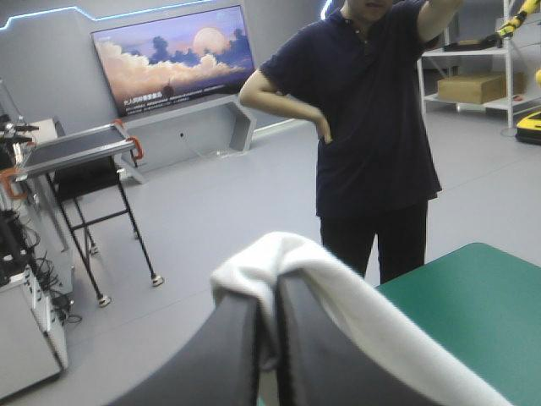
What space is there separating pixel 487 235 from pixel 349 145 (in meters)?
1.975

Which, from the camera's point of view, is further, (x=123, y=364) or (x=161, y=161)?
(x=161, y=161)

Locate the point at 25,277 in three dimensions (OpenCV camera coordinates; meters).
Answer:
(-1.221, 0.480, 2.139)

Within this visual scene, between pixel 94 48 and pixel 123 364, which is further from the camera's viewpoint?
pixel 94 48

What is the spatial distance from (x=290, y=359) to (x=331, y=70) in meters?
1.183

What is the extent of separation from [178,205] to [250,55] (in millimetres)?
2463

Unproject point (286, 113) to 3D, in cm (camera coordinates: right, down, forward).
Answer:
(5.5, -19.8, 120.6)

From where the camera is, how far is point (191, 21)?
5403 mm

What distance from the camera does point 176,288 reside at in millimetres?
2933

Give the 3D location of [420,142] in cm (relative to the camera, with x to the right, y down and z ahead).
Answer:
(46.8, -12.1, 128.3)

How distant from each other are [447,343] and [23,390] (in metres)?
2.323

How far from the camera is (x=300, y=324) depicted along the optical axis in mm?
83

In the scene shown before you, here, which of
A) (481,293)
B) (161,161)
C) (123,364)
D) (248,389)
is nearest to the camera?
(248,389)

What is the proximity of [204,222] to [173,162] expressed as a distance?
89.55 inches

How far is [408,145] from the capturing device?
1256 millimetres

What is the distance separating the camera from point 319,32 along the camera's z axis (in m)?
1.193

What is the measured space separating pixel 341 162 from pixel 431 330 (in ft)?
1.857

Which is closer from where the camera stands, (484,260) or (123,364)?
(484,260)

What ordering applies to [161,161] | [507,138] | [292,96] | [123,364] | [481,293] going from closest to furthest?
1. [481,293]
2. [292,96]
3. [123,364]
4. [507,138]
5. [161,161]

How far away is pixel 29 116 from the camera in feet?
17.081

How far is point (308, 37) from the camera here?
119.5cm

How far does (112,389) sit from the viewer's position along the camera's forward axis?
84.09 inches

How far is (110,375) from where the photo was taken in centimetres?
224.4
